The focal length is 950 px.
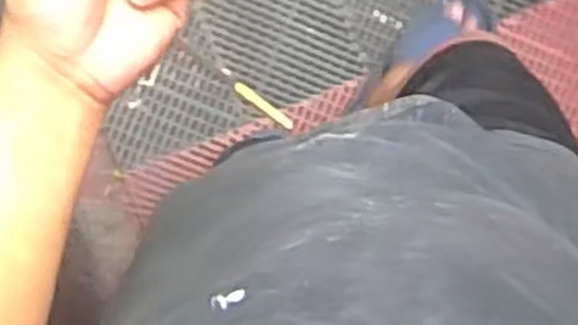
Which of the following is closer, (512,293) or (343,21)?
(512,293)

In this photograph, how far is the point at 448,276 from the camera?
1.311 feet

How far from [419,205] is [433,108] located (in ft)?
0.835

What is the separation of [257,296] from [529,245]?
132 mm

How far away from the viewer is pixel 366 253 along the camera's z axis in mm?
416

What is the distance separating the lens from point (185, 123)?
1476mm

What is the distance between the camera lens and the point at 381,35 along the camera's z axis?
145.4 cm

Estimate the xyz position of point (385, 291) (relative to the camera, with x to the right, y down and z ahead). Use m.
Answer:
(0.039, 0.053, 0.394)

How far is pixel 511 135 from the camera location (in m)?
0.675

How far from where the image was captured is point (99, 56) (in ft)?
1.557

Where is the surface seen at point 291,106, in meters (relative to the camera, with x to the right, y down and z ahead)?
(0.004, -0.087, 1.464)

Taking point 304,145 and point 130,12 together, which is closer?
point 130,12

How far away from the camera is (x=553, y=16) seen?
1.477 m

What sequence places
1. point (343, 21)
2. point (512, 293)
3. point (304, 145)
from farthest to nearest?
1. point (343, 21)
2. point (304, 145)
3. point (512, 293)

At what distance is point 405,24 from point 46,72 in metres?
1.041

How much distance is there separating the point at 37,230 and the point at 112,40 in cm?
10.3

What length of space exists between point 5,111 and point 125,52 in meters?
0.067

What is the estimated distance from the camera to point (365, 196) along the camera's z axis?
47.2 cm

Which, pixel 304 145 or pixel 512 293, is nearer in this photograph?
pixel 512 293

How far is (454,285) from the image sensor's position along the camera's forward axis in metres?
0.396

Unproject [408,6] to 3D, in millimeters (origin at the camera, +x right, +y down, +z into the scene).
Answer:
(184, -240, 1454)

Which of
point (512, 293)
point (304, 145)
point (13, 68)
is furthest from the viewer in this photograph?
point (304, 145)

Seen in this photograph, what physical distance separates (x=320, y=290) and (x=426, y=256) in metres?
0.049
